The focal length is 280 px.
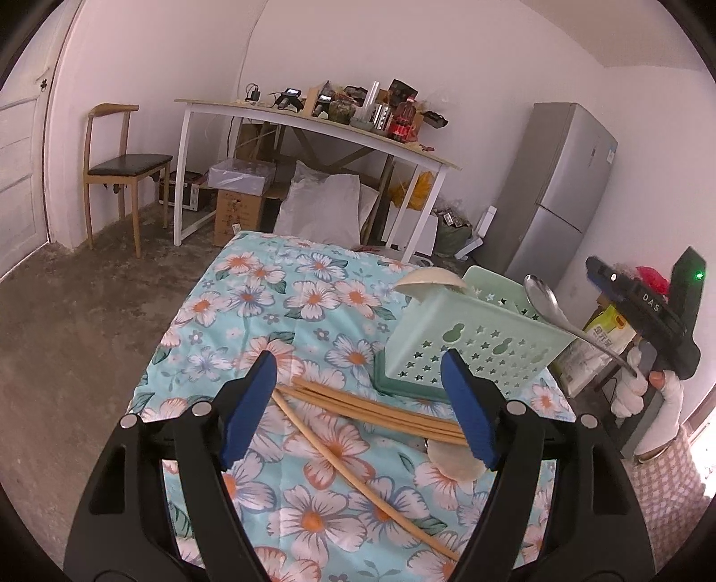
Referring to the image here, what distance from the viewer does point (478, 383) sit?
0.087 meters

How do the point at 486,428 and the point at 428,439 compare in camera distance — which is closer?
the point at 486,428

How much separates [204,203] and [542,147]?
2474 mm

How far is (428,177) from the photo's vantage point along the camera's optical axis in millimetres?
1915

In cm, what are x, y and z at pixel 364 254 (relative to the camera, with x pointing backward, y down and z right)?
(-47.9, -5.4, 0.7)

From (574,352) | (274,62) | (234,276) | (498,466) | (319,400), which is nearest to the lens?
(498,466)

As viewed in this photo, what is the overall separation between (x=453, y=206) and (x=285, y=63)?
1.864 meters

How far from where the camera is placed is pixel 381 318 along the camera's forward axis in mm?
360

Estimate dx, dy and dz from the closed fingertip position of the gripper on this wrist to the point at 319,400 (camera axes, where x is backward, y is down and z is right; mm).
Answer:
(-89, 64, -34)

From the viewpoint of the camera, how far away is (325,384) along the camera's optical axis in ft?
0.785

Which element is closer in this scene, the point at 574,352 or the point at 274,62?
the point at 574,352

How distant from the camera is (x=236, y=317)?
28.0cm

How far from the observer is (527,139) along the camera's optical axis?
5.810 ft

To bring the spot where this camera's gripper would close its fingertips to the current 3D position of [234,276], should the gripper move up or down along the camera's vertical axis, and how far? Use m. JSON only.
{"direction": "up", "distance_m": 0.047}

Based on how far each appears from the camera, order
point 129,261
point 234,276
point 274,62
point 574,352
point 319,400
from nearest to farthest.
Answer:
point 319,400, point 234,276, point 129,261, point 574,352, point 274,62

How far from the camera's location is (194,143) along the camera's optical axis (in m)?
1.606

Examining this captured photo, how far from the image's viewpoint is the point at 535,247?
68.69 inches

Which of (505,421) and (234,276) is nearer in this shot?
(505,421)

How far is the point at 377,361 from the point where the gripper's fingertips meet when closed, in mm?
181

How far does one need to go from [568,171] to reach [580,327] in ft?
3.873

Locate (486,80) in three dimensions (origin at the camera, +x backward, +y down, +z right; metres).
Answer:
(-1.634, -1.693, 1.046)

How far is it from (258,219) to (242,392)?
1354mm

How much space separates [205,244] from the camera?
1.252m

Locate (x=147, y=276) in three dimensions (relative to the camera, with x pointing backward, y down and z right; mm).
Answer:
(-913, -37, -903)

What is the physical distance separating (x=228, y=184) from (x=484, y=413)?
4.378ft

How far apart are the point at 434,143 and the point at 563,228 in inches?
48.02

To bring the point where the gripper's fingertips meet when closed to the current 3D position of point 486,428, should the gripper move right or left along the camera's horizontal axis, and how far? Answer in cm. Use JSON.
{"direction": "right", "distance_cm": 3.8}
